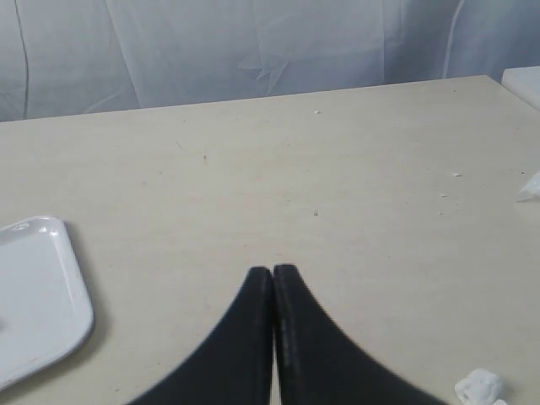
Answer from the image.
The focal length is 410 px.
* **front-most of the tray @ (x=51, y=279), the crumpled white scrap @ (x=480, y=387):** the crumpled white scrap
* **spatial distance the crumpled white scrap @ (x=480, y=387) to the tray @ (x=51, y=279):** 13.3 in
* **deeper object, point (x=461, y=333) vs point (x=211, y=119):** point (x=211, y=119)
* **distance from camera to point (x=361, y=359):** 2.8 in
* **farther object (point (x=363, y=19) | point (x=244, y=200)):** point (x=363, y=19)
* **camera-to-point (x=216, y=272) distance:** 14.1 in
